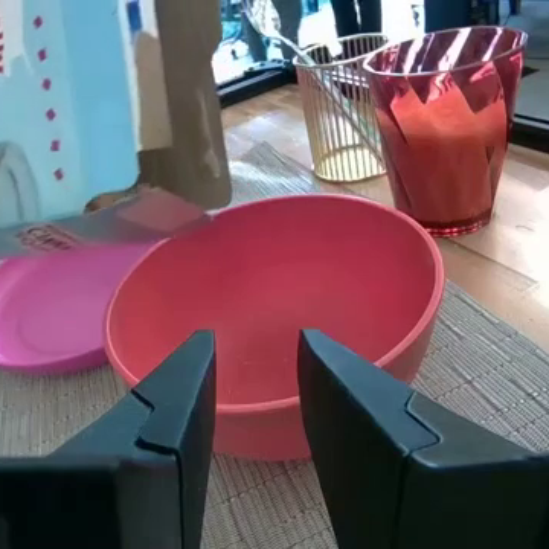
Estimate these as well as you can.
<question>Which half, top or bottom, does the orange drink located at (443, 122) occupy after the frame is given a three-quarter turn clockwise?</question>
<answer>top</answer>
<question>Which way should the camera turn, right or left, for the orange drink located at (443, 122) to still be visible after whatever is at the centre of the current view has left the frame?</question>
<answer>right</answer>
